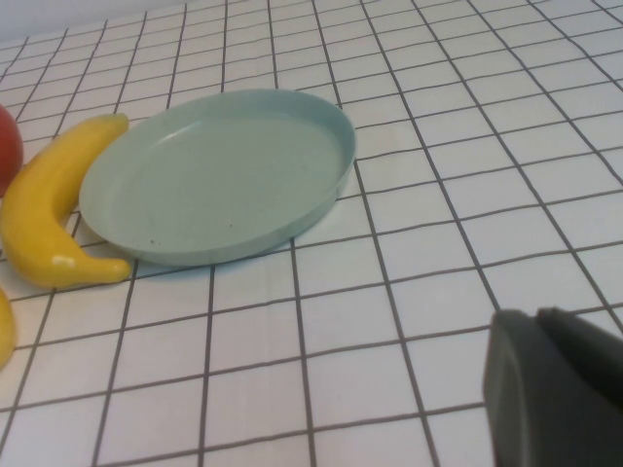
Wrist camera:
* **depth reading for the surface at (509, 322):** 11.0 centimeters
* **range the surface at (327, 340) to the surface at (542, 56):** 33.1 centimeters
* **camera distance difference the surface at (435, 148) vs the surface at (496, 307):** 11.6 centimeters
